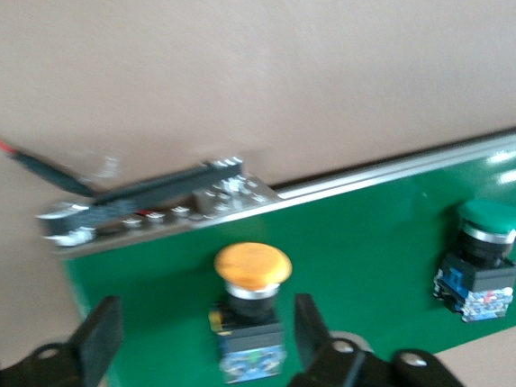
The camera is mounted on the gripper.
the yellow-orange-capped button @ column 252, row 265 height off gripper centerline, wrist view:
0.6 cm up.
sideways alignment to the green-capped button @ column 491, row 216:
18.0 cm right.
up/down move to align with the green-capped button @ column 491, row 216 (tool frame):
3.0 cm up.
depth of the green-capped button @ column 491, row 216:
22.5 cm.
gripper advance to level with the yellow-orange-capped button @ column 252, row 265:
3.8 cm.
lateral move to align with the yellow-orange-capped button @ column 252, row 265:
2.3 cm right.
